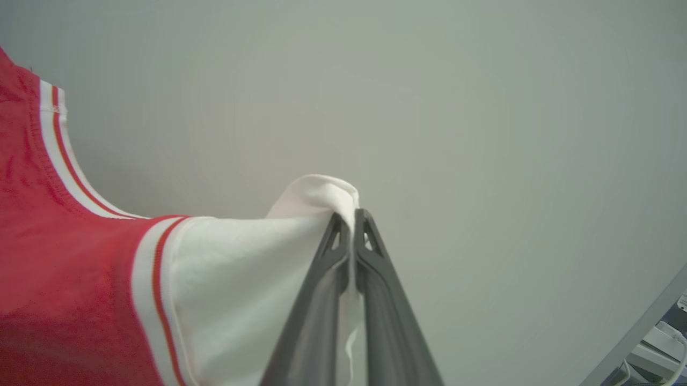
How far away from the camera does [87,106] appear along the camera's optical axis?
0.312 m

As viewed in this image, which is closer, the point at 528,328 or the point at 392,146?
the point at 392,146

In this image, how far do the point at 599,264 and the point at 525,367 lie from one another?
0.580ft

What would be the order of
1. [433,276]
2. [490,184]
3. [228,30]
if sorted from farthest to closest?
[433,276] → [490,184] → [228,30]

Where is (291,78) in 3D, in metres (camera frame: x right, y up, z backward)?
(-0.056, 0.127, -0.293)

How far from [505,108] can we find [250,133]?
0.965 ft

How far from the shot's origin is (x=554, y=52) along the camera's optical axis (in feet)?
0.924

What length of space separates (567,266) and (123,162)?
1.910 ft

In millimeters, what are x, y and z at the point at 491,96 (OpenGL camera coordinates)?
(168, 107, -293)

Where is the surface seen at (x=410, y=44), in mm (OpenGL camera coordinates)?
(74, 160, -285)

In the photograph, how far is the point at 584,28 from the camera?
27.5 cm

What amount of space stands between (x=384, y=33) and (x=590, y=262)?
386 millimetres

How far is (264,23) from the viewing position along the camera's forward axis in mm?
284

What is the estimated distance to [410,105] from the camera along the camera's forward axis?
0.297m

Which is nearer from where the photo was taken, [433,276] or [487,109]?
[487,109]

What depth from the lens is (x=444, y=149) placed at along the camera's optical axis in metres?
0.306

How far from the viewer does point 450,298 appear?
350 mm

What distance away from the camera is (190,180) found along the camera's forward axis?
1.066 ft

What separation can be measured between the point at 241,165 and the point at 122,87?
0.168 meters

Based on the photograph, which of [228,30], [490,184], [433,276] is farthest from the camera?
[433,276]

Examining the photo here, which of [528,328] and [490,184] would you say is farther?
[528,328]

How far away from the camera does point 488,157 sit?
1.005 ft

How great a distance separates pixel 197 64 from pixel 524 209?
0.421 m
